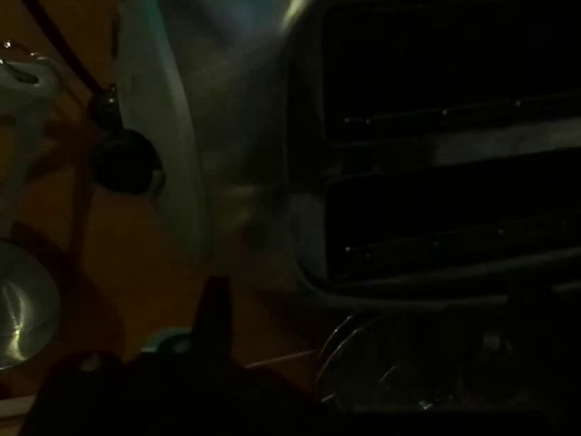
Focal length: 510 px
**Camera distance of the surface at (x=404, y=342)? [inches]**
Roughly 14.8 in

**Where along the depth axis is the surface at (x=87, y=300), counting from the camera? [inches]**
Roughly 14.2 in

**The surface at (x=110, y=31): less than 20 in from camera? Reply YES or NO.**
YES

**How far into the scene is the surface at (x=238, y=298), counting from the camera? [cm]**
Roughly 38.8 cm

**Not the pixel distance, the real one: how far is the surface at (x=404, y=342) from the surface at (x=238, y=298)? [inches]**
Roughly 5.0 in

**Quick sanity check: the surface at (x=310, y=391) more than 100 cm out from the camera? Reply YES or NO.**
NO

